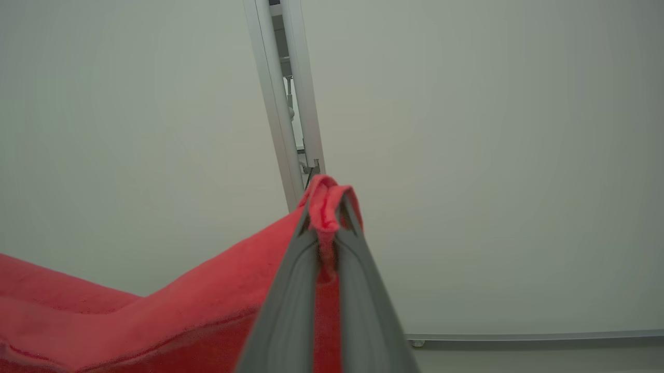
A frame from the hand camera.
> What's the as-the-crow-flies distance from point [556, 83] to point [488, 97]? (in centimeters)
9.6 cm
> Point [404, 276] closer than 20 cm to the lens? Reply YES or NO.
NO
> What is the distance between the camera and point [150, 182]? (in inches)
19.6 in
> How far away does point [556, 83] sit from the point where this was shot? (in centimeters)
35.9 cm
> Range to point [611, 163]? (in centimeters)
38.9 cm
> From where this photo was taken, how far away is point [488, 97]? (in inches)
14.9 in
